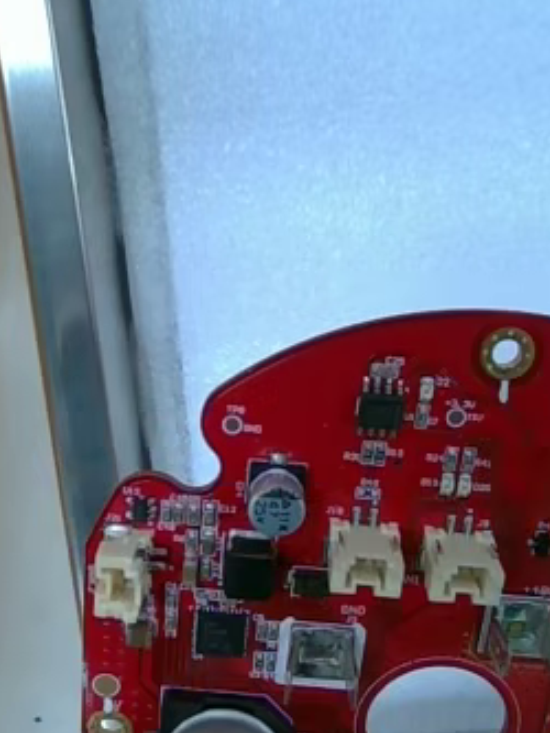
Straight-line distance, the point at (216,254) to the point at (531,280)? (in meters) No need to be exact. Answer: 0.07
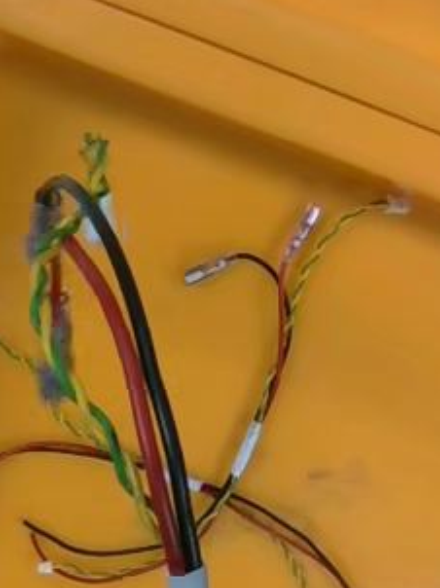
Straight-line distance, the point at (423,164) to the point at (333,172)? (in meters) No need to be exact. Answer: 0.07
